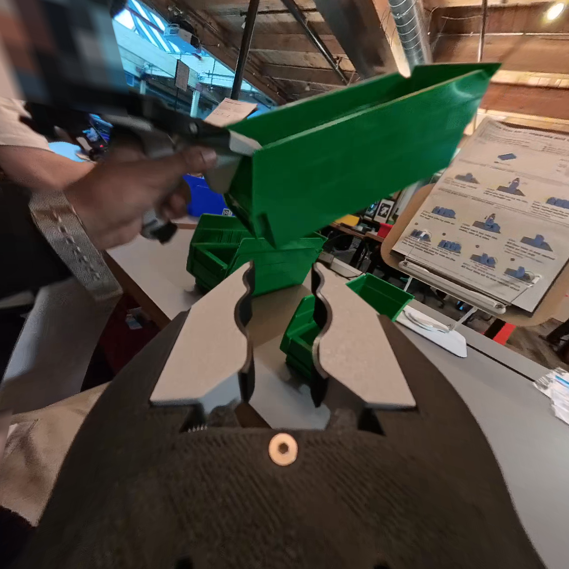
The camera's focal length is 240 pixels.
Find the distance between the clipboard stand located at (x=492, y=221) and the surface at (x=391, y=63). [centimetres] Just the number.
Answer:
442.5
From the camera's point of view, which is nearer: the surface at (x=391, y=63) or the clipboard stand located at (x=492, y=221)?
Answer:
clipboard stand located at (x=492, y=221)
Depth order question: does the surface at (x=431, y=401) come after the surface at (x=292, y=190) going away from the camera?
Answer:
No.
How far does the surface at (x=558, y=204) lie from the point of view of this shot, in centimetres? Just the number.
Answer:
48.6
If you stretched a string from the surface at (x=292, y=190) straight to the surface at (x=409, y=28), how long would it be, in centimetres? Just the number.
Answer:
360.4
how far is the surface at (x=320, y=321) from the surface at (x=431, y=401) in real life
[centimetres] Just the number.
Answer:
5.2
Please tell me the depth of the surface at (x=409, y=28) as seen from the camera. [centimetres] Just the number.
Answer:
244.2
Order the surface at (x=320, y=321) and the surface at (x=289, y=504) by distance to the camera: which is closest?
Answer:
surface at (x=289, y=504)
